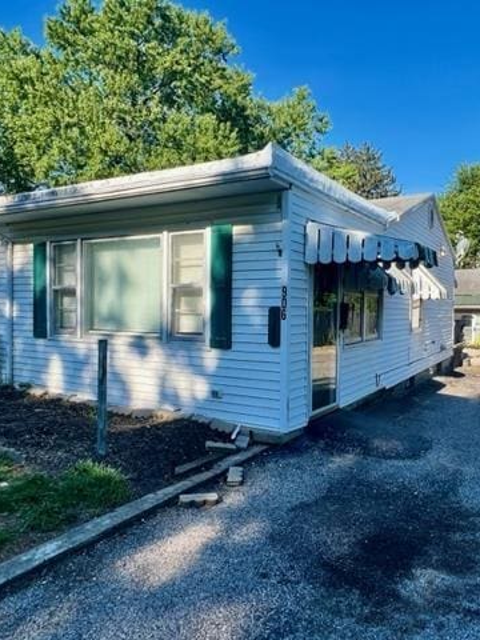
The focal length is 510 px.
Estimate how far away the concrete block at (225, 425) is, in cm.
639.5
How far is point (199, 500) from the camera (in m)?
4.410
